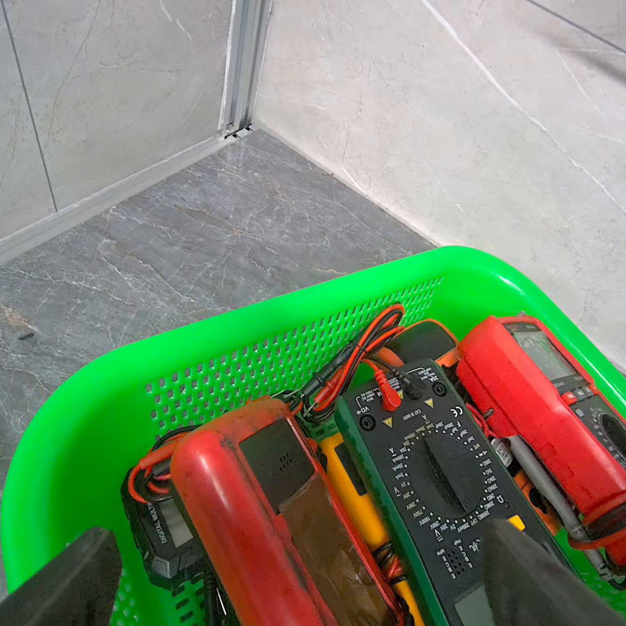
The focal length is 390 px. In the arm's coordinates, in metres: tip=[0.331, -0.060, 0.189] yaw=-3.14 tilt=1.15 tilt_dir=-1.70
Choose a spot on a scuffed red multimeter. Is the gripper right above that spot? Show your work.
Scuffed red multimeter: at (255, 540)
Going straight down, the gripper lands at: (245, 588)
Error right in the image ≈ 0.001 m
Error up in the image ≈ 0.014 m
Image right, in the arm's axes = (cos(yaw), sin(yaw)) = (cos(-3.14), sin(-3.14)) = (-1.000, -0.002)
Image up, in the arm's axes = (-sin(yaw), cos(yaw)) = (0.002, -1.000)
Move = error right * image right + error up * image up = 0.001 * (-1.000, -0.002) + 0.014 * (0.002, -1.000) = (-0.001, -0.014) m
Goal = tip + move = (0.331, -0.060) + (-0.001, -0.014) = (0.330, -0.074) m
Length of the move = sqrt((-0.001)^2 + (-0.014)^2) = 0.014 m
Lined up (within 0.02 m)? 0.014 < 0.02, so yes
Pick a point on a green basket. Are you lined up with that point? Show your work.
Green basket: at (82, 431)
Going straight down, the gripper lands at: (245, 588)
Error right in the image ≈ -0.079 m
Error up in the image ≈ 0.057 m
Image right, in the arm's axes = (cos(yaw), sin(yaw)) = (cos(-3.14), sin(-3.14)) = (-1.000, -0.002)
Image up, in the arm's axes = (-sin(yaw), cos(yaw)) = (0.002, -1.000)
Move = error right * image right + error up * image up = -0.079 * (-1.000, -0.002) + 0.057 * (0.002, -1.000) = (0.079, -0.057) m
Goal = tip + move = (0.331, -0.060) + (0.079, -0.057) = (0.410, -0.117) m
Length of the move = sqrt(0.079^2 + (-0.057)^2) = 0.097 m
Lined up (within 0.02 m)? 0.097 >= 0.02, so no
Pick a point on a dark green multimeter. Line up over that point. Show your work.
Dark green multimeter: at (424, 454)
Going straight down, the gripper lands at: (245, 588)
Error right in the image ≈ 0.105 m
Error up in the image ≈ 0.068 m
Image right, in the arm's axes = (cos(yaw), sin(yaw)) = (cos(-3.14), sin(-3.14)) = (-1.000, -0.002)
Image up, in the arm's axes = (-sin(yaw), cos(yaw)) = (0.002, -1.000)
Move = error right * image right + error up * image up = 0.105 * (-1.000, -0.002) + 0.068 * (0.002, -1.000) = (-0.105, -0.068) m
Goal = tip + move = (0.331, -0.060) + (-0.105, -0.068) = (0.226, -0.128) m
Length of the move = sqrt((-0.105)^2 + (-0.068)^2) = 0.125 m
Lined up to begin with (within 0.02 m)? 0.125 >= 0.02, so no
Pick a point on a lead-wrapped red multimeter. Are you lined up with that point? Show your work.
Lead-wrapped red multimeter: at (536, 408)
Going straight down, the gripper lands at: (245, 588)
Error right in the image ≈ 0.178 m
Error up in the image ≈ 0.096 m
Image right, in the arm's axes = (cos(yaw), sin(yaw)) = (cos(-3.14), sin(-3.14)) = (-1.000, -0.002)
Image up, in the arm's axes = (-sin(yaw), cos(yaw)) = (0.002, -1.000)
Move = error right * image right + error up * image up = 0.178 * (-1.000, -0.002) + 0.096 * (0.002, -1.000) = (-0.178, -0.096) m
Goal = tip + move = (0.331, -0.060) + (-0.178, -0.096) = (0.153, -0.156) m
Length of the move = sqrt((-0.178)^2 + (-0.096)^2) = 0.202 m
Lined up (within 0.02 m)? 0.202 >= 0.02, so no
